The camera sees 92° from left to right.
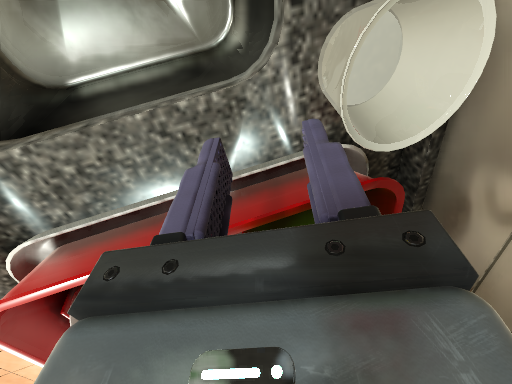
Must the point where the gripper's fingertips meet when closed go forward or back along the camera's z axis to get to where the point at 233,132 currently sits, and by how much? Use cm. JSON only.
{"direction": "forward", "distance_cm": 12.0}

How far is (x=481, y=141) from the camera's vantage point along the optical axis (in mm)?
256

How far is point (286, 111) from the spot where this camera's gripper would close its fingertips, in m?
0.14

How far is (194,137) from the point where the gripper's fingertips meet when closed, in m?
0.14

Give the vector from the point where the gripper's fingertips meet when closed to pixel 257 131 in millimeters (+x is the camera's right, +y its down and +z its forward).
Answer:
(-4, -42, 127)

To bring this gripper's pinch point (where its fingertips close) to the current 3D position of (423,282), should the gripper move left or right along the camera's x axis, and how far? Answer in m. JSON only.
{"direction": "right", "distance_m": 0.029}

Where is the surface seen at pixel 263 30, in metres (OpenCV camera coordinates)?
(0.008, -0.180, 0.278)

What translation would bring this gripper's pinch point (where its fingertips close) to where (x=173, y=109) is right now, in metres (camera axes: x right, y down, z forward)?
(-0.085, -0.055, 0.091)

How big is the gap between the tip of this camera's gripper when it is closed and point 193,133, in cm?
13.6

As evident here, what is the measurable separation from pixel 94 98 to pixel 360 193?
1.137ft

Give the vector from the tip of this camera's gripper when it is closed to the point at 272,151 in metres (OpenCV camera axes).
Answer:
(0.014, -0.023, 0.147)

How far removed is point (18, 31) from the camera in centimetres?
32.1

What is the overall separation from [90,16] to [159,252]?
1.332 feet

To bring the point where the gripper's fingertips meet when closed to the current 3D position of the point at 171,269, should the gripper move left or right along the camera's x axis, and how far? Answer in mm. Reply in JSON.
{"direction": "left", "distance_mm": 28}

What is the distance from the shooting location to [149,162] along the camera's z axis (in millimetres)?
268

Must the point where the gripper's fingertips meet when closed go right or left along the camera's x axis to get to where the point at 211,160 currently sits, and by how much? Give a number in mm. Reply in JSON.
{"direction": "left", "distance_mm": 28}

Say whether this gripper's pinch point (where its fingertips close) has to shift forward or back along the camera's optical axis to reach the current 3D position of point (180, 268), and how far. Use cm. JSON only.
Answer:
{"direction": "back", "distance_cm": 8.5}

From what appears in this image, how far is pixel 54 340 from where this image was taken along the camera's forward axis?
0.29m

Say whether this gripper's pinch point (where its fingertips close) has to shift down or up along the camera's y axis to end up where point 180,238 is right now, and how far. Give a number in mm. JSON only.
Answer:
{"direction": "down", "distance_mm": 42}

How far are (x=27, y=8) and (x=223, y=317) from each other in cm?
45.7
